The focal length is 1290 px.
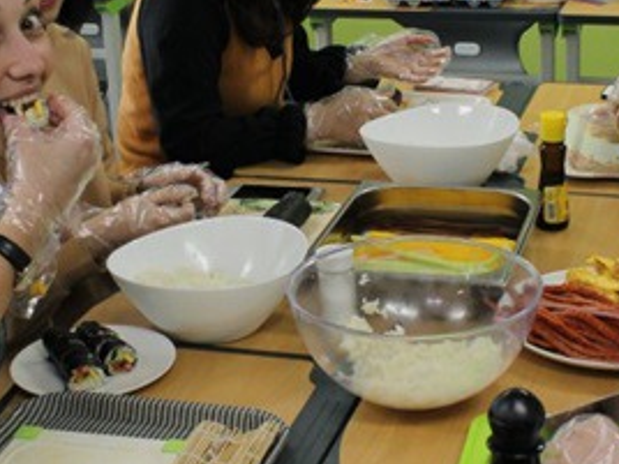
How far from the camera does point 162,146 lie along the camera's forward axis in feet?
8.62

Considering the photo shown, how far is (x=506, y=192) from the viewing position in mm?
2151

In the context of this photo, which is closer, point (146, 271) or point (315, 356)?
point (315, 356)

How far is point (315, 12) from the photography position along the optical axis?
4.28 meters

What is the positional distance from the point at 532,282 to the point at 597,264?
30cm

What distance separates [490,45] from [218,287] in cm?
259

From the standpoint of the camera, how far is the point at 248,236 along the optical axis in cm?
195

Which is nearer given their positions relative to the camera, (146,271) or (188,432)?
(188,432)

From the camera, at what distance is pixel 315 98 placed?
9.75 ft

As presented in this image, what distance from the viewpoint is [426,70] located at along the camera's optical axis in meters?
2.94

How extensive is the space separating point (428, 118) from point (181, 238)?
0.76 metres

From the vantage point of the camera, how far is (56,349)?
168 cm

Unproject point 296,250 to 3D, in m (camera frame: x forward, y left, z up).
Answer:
(1.90, 0.02, -0.03)

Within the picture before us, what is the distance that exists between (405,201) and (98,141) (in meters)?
0.70

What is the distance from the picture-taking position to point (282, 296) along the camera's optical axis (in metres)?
1.87

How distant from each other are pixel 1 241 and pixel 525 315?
2.03ft

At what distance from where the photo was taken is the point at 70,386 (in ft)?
5.37

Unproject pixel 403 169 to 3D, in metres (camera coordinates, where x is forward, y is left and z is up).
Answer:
(2.32, -0.17, 0.11)

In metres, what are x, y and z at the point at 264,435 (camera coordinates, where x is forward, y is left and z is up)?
(1.46, 0.05, -0.23)

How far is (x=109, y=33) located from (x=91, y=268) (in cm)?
284
